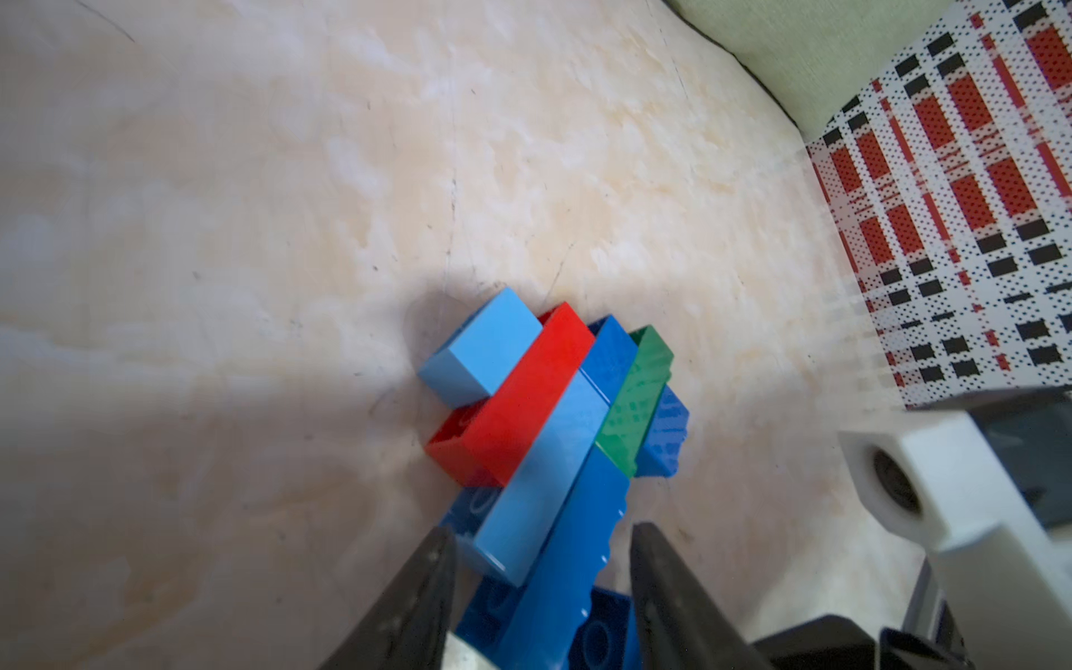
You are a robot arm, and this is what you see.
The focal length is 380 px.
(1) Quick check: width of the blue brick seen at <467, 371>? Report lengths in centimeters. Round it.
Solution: Around 2 cm across.
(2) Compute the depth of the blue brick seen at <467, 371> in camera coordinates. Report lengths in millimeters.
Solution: The camera is 114 mm from the blue brick seen at <467, 371>.
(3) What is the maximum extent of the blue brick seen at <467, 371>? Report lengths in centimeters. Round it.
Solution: Probably 4 cm.
